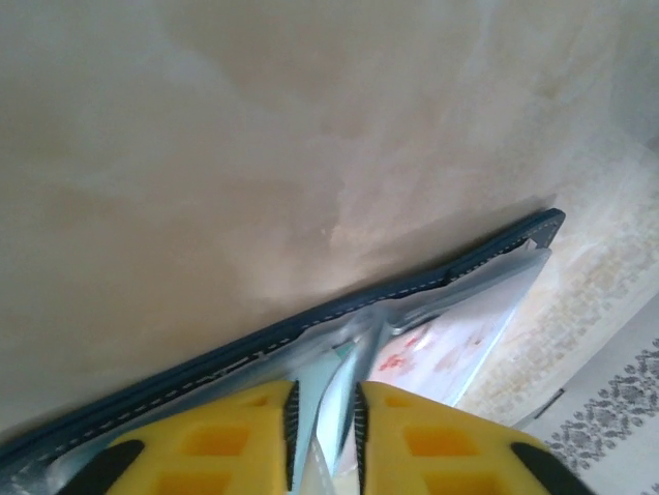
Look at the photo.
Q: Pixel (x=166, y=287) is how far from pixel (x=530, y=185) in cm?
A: 10.3 centimeters
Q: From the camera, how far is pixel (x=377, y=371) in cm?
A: 11.7 centimeters
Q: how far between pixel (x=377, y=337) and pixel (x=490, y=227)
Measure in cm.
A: 4.8 centimeters
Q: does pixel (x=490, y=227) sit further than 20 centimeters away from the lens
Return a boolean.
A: False
